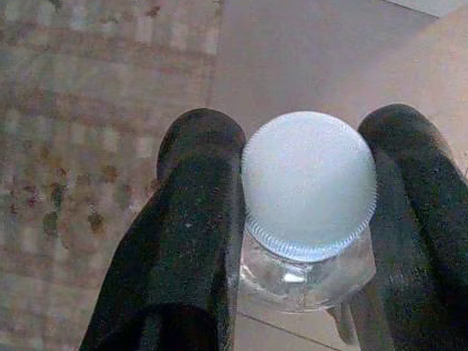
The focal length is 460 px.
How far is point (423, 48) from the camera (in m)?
0.640
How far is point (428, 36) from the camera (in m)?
0.639
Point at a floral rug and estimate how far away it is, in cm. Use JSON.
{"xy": [86, 39], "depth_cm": 67.7}
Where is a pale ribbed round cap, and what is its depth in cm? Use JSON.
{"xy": [308, 167], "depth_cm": 8.4}
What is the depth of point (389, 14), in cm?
63.9
